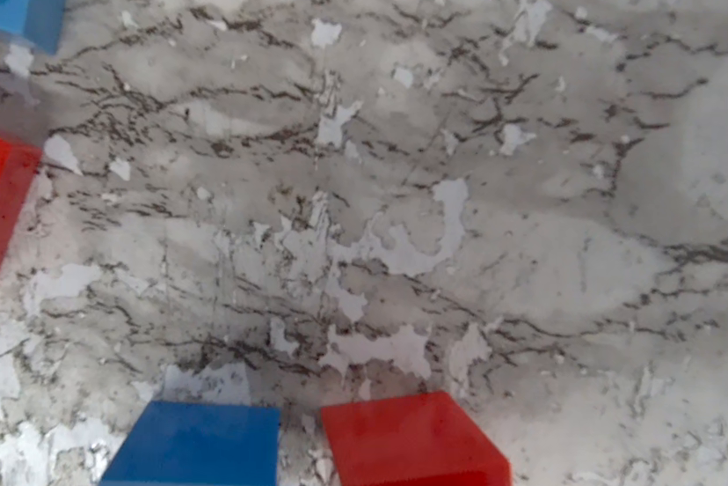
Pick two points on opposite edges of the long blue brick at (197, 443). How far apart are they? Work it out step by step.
Real size ≈ 3.0 cm
Edge pixels: (124, 441), (277, 447)
Apparent size = √((277 - 124)² + (447 - 441)²) = 153 px
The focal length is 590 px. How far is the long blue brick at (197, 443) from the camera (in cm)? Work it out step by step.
Distance = focal length × real size / apparent size = 590 × 3.0 / 153 = 11.6 cm
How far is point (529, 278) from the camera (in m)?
0.144
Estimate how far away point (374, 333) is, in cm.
14.4
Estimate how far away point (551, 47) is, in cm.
13.9
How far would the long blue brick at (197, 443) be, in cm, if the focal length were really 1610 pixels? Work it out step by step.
Distance = focal length × real size / apparent size = 1610 × 3.0 / 153 = 31.6 cm
